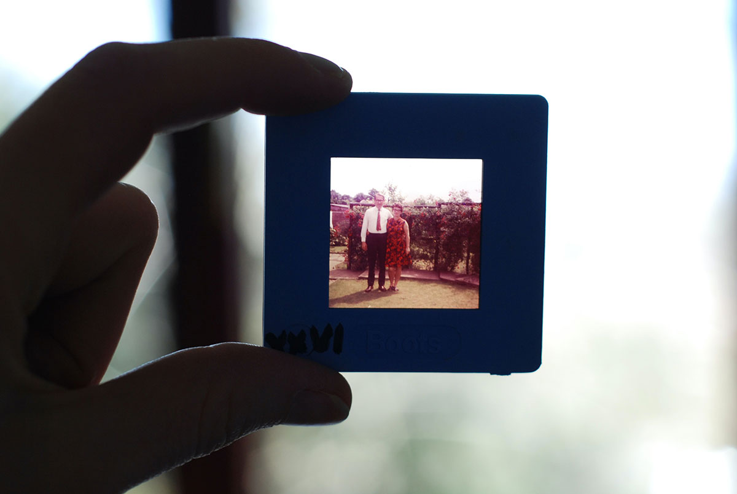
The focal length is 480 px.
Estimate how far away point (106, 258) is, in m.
0.08
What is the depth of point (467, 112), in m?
0.09
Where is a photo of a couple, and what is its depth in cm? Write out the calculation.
Location: (405, 235)
Edges: (328, 271), (480, 198)
Size in the image = √((480 - 328)² + (271 - 198)²) = 169 px
Actual size ≈ 3.0 cm
Depth = focal length × actual size / size in the image = 480 × 3.0 / 169 = 8.5 cm
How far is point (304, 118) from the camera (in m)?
0.08
